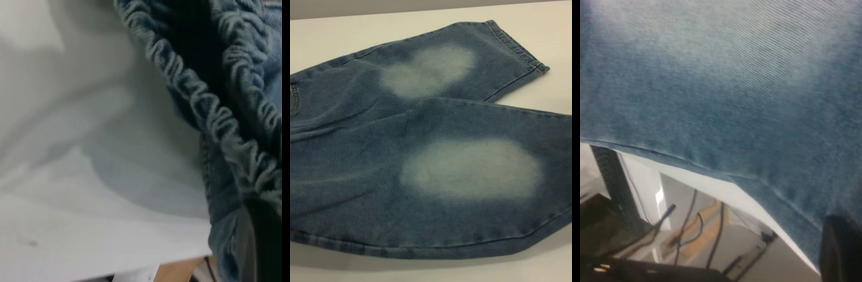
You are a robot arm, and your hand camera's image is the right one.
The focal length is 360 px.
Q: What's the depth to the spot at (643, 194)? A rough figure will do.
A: 116 cm, roughly.
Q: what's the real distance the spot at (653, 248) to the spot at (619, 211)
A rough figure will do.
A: Somewhere around 21 cm.
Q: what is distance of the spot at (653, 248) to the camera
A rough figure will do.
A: Somewhere near 119 cm.
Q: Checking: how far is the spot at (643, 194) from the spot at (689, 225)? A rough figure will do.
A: Looks like 22 cm.
